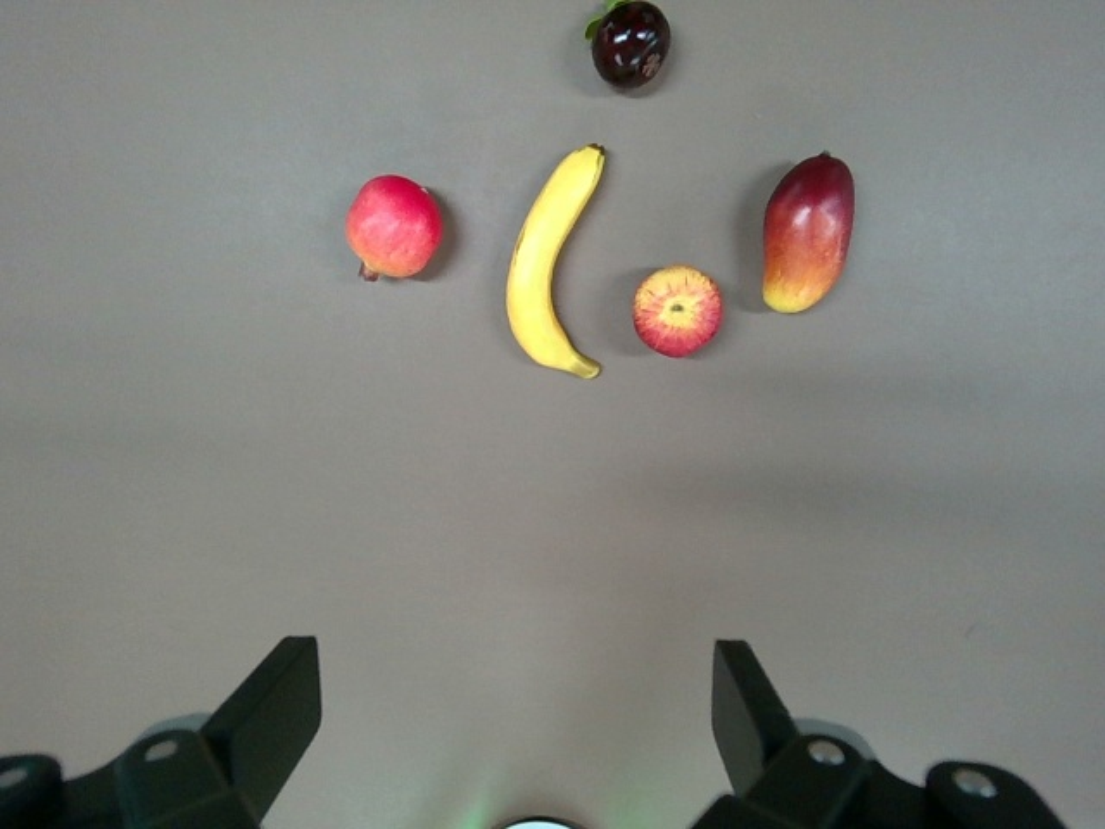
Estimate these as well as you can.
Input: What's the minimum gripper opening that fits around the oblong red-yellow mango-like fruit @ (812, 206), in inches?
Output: 2.5 inches.
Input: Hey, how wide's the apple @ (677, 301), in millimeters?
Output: 68 millimeters.
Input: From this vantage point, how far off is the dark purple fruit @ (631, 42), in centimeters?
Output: 50.1 centimeters.
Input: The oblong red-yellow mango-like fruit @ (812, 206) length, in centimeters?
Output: 11.3 centimeters.
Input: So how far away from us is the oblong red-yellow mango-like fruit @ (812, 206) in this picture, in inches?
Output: 19.8 inches.
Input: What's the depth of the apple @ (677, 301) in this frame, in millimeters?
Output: 518 millimeters.
